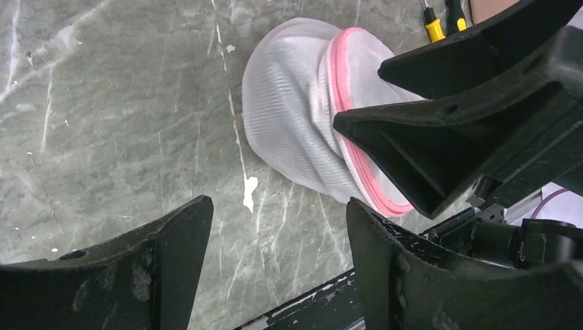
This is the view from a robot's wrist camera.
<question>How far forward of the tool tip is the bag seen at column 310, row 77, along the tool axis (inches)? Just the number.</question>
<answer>3.5</answer>
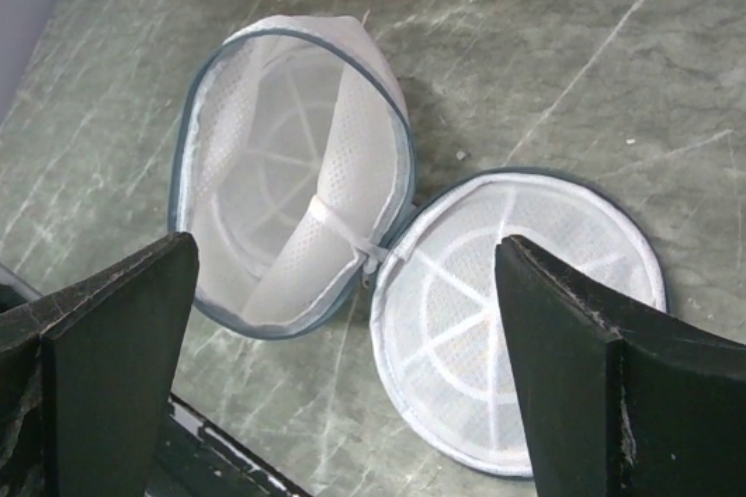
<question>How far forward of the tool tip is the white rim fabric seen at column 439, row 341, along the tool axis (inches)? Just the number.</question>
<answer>2.3</answer>
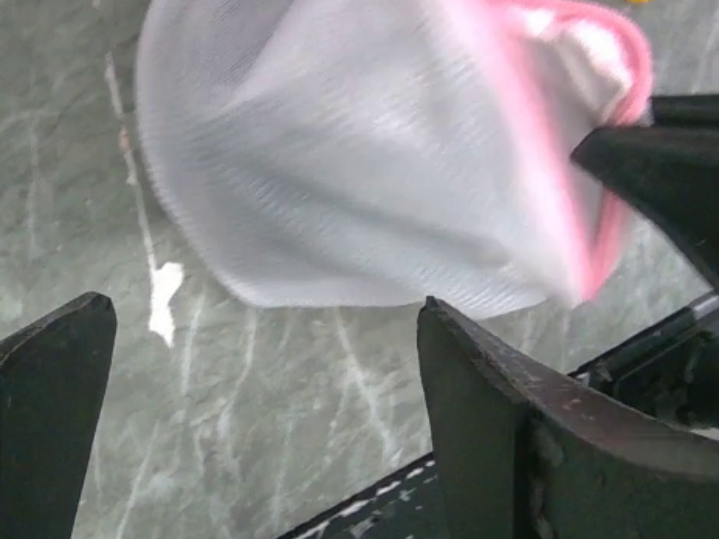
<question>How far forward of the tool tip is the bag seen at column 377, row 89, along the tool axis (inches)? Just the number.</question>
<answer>2.4</answer>
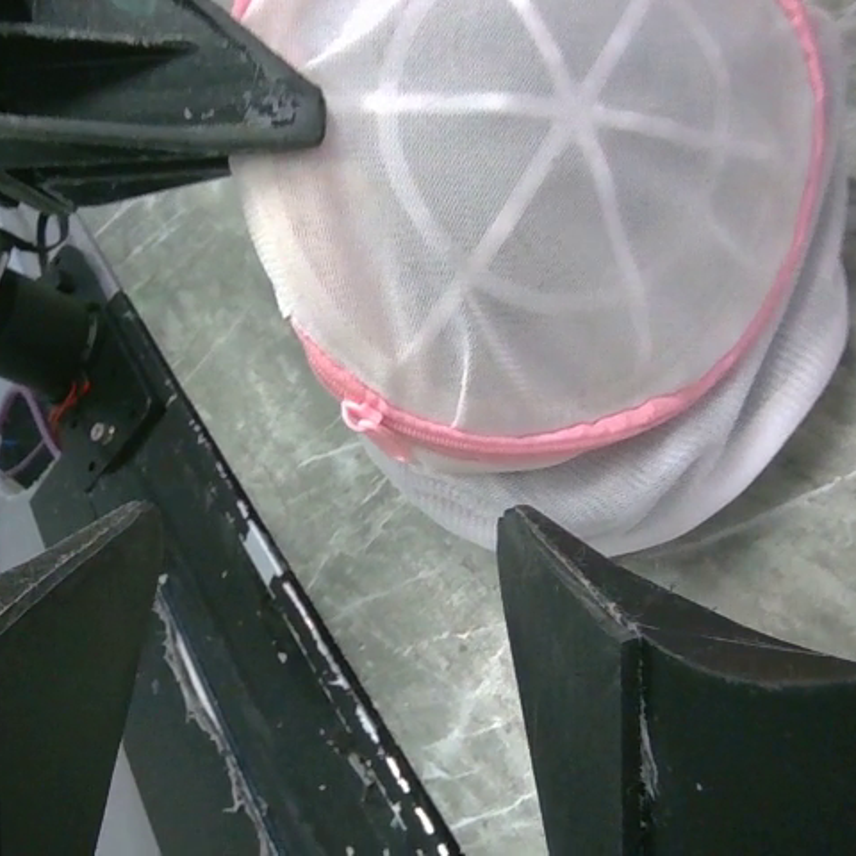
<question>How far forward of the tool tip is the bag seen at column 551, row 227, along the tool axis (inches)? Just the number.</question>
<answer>2.7</answer>
